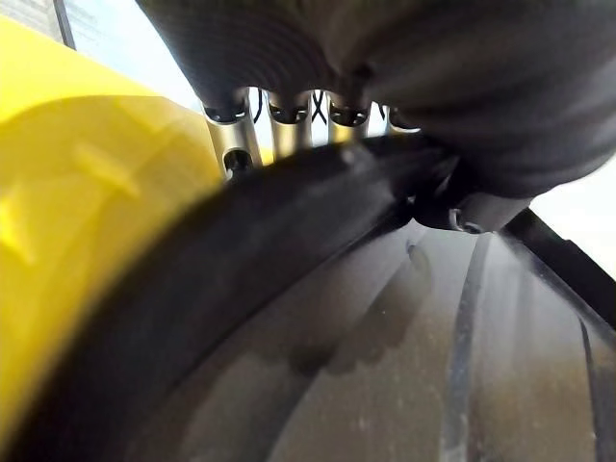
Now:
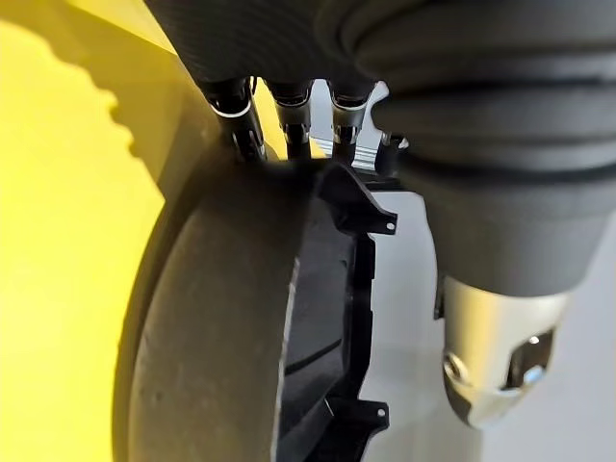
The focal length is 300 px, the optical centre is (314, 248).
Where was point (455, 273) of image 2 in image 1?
on the gripper
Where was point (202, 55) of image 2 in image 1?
on the gripper
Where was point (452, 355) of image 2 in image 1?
on the gripper
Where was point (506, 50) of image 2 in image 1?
on the gripper
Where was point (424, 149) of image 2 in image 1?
on the gripper
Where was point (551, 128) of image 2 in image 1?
moved
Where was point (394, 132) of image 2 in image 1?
on the gripper
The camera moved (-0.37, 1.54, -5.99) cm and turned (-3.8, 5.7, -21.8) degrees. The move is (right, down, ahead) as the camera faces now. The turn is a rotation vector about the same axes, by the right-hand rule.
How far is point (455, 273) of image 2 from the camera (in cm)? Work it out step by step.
Match in image 1: it moves with the camera, so can't triangulate
Depth ≈ 6.8 cm
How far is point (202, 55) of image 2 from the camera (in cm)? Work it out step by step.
Match in image 1: it moves with the camera, so can't triangulate
Depth ≈ 8.6 cm
